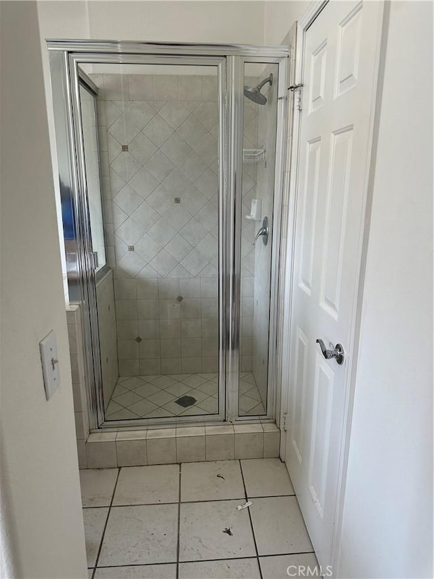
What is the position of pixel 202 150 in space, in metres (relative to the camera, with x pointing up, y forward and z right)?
(0.80, 2.20, -0.08)

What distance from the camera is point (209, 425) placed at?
2.13m

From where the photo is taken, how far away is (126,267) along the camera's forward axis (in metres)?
2.46

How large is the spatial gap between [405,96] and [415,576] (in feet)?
3.44

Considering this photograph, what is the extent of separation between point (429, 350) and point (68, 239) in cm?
166

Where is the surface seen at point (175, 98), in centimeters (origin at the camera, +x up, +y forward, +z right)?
(111, 223, -24)

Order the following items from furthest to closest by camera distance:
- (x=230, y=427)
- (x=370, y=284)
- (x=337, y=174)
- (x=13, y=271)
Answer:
(x=230, y=427), (x=337, y=174), (x=370, y=284), (x=13, y=271)

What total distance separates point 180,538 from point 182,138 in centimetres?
206

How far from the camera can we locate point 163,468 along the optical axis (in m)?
2.03

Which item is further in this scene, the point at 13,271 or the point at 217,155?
the point at 217,155

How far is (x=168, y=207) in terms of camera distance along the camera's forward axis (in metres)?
2.41

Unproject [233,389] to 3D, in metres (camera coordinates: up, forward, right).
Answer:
(-0.57, 2.18, 0.09)

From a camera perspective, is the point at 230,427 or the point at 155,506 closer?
the point at 155,506

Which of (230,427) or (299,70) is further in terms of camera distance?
(230,427)

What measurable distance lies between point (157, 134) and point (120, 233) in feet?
2.10

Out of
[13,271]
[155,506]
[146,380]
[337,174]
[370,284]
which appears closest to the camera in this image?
[13,271]

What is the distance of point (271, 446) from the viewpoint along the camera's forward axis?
2.08 metres

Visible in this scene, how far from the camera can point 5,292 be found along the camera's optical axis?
1.74ft

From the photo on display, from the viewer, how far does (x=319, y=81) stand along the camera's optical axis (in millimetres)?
1422

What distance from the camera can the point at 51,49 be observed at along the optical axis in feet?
5.56

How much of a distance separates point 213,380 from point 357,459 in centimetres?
126

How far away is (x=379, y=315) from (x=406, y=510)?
1.48 ft

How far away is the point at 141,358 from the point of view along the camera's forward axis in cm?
255
